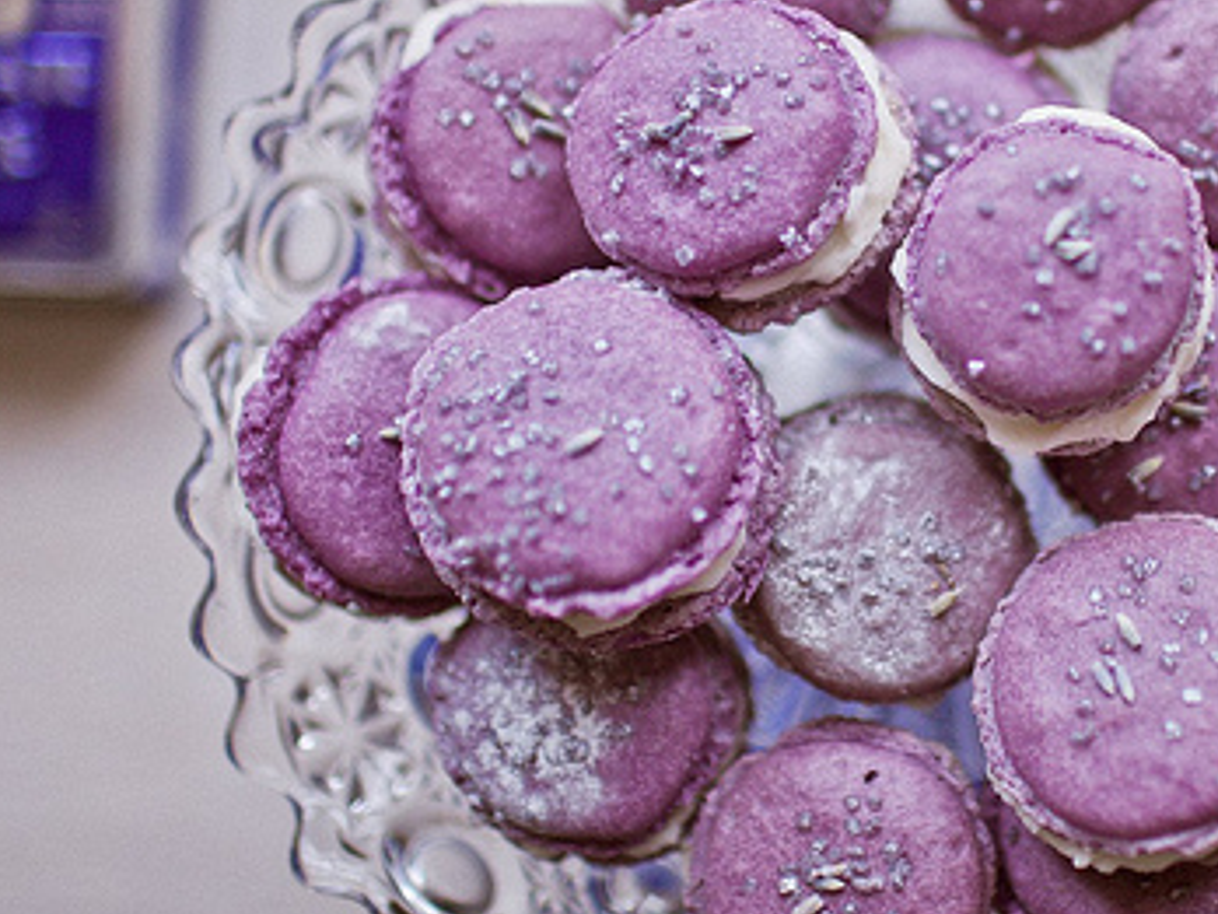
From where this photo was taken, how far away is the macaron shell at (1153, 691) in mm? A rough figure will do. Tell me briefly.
The macaron shell at (1153, 691) sits 277 millimeters from the camera.
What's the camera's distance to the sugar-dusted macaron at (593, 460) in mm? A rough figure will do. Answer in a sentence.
The camera sees the sugar-dusted macaron at (593, 460) at a depth of 275 millimeters.
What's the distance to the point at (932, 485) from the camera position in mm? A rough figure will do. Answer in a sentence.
From where the picture was taken, the point at (932, 485) is about 298 millimeters away.
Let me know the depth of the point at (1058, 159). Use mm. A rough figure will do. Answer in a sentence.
The point at (1058, 159) appears at a camera distance of 275 millimeters.
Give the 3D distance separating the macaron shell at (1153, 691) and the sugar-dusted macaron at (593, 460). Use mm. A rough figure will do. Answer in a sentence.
The 3D distance between the macaron shell at (1153, 691) and the sugar-dusted macaron at (593, 460) comes to 72 millimeters.
